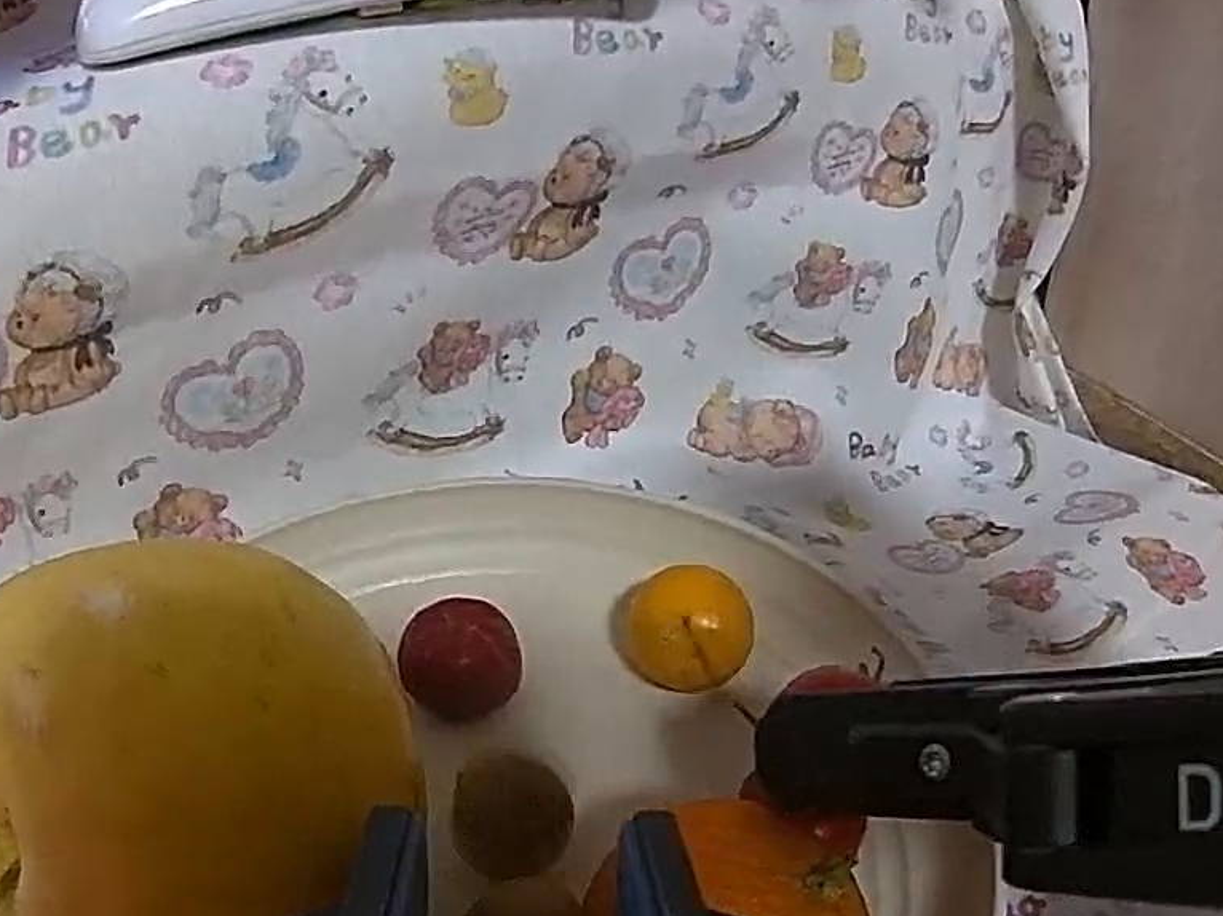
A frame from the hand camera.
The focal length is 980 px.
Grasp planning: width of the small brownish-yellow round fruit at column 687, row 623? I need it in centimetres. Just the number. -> 3.0
